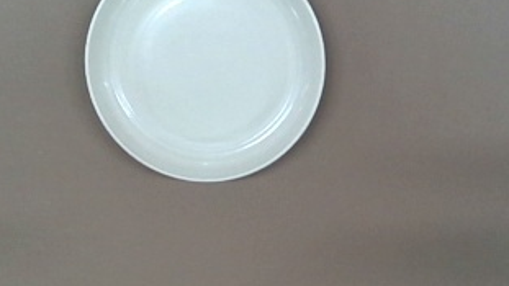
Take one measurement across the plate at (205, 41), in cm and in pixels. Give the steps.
Real size ≈ 19.8 cm
Edges: (85, 62), (324, 62)
Size in the image = 324 - 85 = 239 px
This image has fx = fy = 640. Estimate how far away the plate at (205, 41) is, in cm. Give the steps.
Distance = focal length × real size / size in the image = 640 × 19.8 / 239 = 53.0 cm
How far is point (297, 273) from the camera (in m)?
0.589
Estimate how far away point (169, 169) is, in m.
0.548
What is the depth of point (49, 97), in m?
0.556
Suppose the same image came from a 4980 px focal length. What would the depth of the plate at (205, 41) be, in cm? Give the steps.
Distance = focal length × real size / size in the image = 4980 × 19.8 / 239 = 412.6 cm
